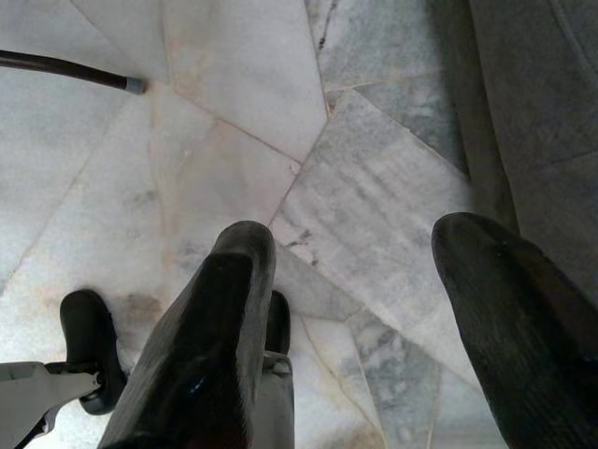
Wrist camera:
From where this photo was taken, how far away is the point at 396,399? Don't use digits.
six hundred forty millimetres
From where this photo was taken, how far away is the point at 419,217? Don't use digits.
six hundred fifty millimetres
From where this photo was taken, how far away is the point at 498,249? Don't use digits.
seventy-six millimetres
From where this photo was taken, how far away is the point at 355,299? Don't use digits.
six hundred forty-two millimetres
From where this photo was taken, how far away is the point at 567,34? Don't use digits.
three hundred fifteen millimetres
